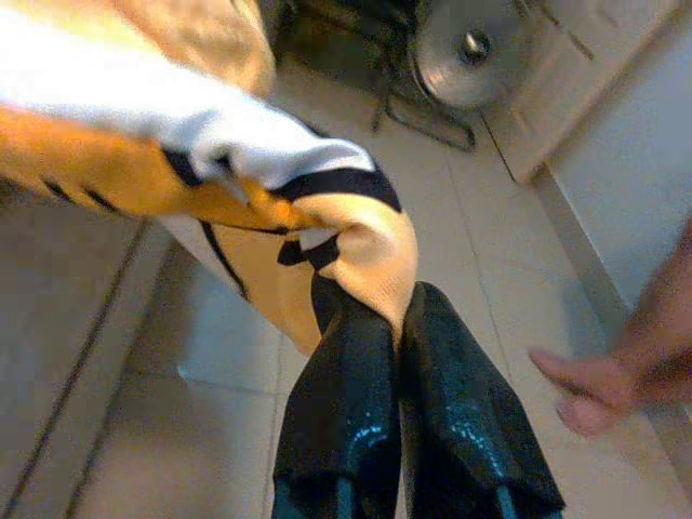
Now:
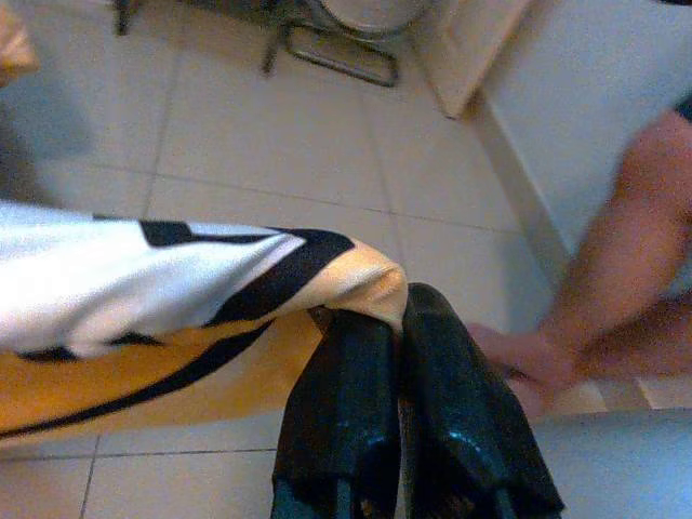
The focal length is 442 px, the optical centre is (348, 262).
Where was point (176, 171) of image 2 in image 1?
hidden
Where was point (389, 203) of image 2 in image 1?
[470, 247]
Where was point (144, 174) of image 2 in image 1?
hidden
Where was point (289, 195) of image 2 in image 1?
hidden
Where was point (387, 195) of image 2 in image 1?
[468, 240]
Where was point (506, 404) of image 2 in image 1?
on the gripper
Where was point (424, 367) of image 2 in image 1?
on the gripper
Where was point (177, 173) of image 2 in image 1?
hidden
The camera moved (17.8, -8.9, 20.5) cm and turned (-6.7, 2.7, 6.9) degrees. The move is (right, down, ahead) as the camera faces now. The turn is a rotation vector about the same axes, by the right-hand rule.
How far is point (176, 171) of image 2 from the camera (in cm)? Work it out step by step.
Same point in image 1: hidden, so can't triangulate
Depth by eye ≈ 89.6 cm
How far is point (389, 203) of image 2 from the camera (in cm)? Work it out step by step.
Same point in image 1: (470, 247)
Lens distortion: small
Without the rotation = (470, 247) rotated by (6.7, -2.7, -6.9) degrees = (443, 182)
Shift in x = 443 - 389 = 54 px
Pixels from centre = 443 - 348 = 95 px
Depth = (focal length * move right - pixels from centre * move ahead) / shift = (442 * 17.8 - 95 * 20.5) / 54 = (7867.6 - 1947.5) / 54 = 5920.1 / 54 = 109.6 cm
